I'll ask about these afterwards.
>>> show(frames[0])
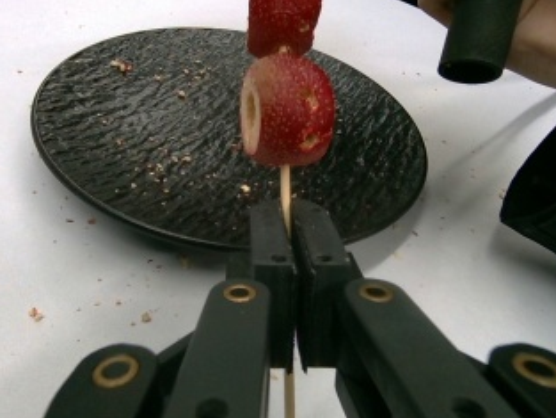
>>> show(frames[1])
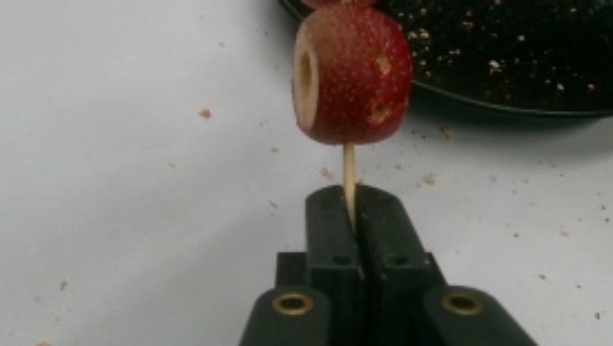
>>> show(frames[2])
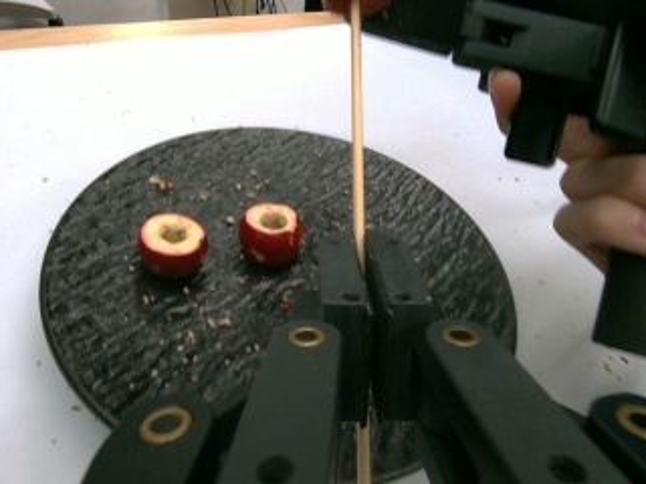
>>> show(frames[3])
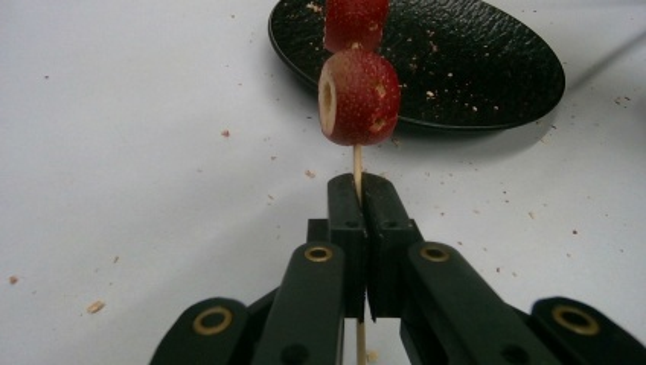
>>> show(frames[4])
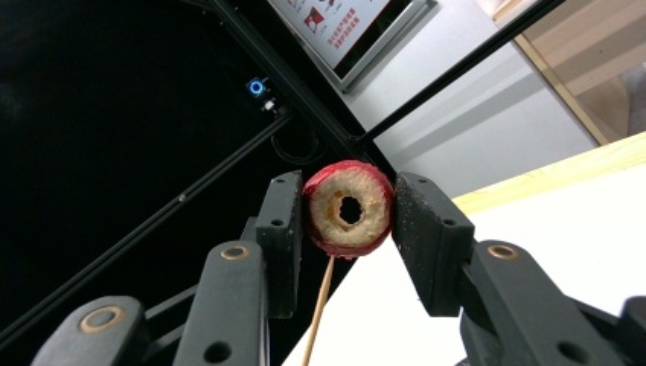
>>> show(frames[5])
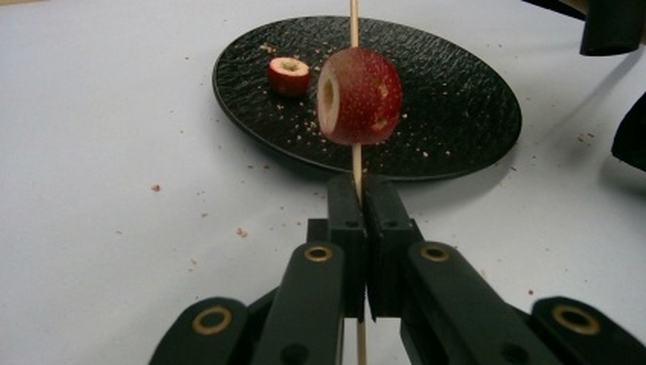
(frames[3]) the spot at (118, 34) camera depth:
24.1cm
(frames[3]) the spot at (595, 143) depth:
21.4cm
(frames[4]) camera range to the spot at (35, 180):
109.4cm
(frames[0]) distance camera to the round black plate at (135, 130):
19.8cm
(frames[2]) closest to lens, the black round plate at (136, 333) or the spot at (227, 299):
the black round plate at (136, 333)
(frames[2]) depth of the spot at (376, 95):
39.5cm
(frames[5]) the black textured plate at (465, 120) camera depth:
22.0cm
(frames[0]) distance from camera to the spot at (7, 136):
19.1cm
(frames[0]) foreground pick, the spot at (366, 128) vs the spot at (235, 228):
the spot at (235, 228)
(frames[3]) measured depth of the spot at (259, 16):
28.0cm
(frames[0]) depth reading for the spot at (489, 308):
17.6cm
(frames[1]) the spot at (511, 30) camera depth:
24.8cm
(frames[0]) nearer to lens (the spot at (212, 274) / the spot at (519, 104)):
the spot at (212, 274)
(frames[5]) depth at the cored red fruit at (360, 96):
8.0cm
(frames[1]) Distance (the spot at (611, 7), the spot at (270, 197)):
22.0cm
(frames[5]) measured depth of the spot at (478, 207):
18.5cm
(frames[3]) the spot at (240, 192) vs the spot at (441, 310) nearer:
the spot at (441, 310)
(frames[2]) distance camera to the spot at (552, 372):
20.9cm
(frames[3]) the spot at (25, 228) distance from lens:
13.8cm
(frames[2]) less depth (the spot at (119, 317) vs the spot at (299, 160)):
the spot at (119, 317)
